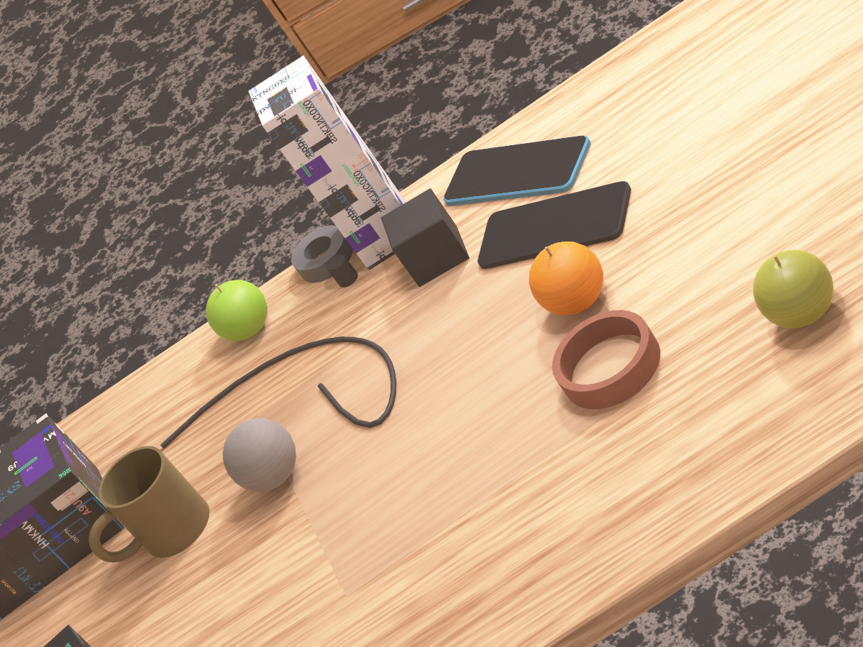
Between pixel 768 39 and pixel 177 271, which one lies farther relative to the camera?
pixel 177 271

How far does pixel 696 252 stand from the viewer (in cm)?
183.2

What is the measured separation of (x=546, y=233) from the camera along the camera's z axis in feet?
6.369

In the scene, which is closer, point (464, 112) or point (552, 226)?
point (552, 226)

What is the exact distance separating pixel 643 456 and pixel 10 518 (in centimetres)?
60.9

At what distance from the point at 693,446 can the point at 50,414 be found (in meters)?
2.208

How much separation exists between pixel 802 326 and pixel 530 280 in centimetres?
26.5

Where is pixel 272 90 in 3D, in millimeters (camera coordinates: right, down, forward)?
(-151, -221, 1967)

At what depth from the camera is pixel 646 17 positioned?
3618 mm

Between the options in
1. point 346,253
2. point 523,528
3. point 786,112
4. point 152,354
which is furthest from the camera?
point 152,354

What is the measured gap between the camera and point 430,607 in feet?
5.563

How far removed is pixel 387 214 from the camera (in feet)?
6.572

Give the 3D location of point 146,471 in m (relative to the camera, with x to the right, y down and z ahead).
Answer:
(-0.265, 0.137, 1.926)

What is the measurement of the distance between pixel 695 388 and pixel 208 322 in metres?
0.562

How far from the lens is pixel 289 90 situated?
1952mm

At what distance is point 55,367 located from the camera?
3789 mm

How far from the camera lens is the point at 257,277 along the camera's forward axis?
366.6 centimetres
